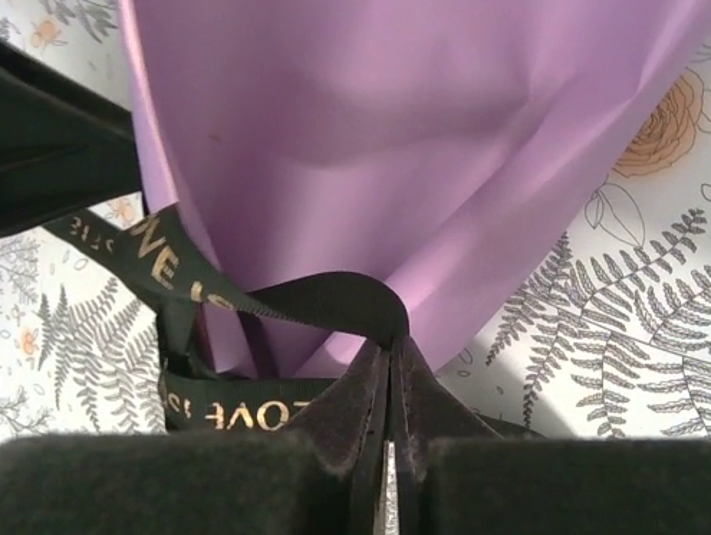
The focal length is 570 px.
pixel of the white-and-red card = no white-and-red card in view
pixel of the purple paper = (410, 102)
